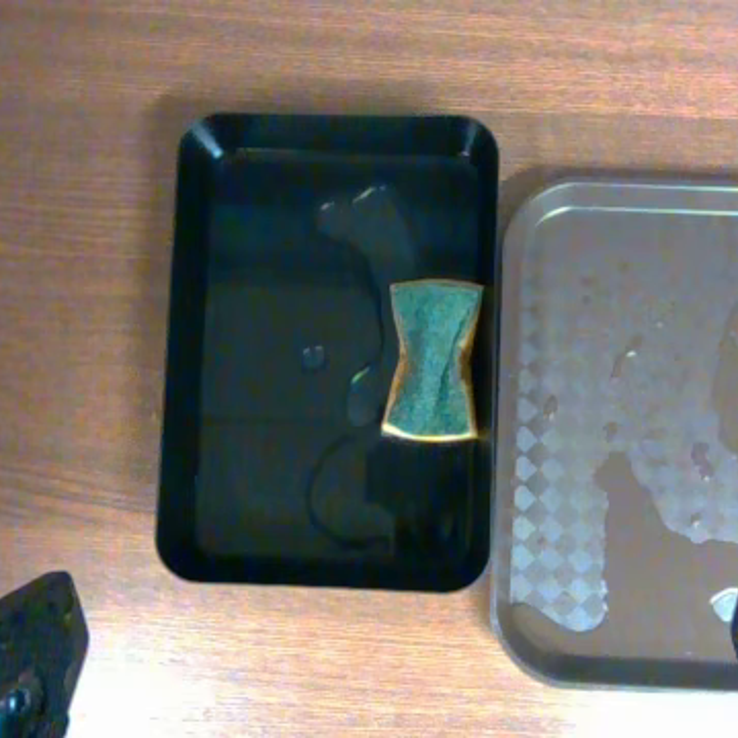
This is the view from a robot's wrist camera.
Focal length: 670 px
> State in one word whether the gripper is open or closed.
Open
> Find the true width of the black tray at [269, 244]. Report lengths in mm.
196
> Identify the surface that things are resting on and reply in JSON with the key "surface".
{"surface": "brown wood-grain tabletop"}
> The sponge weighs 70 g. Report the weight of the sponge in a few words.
70 g
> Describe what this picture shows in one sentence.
A green-topped sponge with narrowed sides sits in a wet black tray beside a larger wet grey-brown tray, with dark gripper parts at the image's edges.
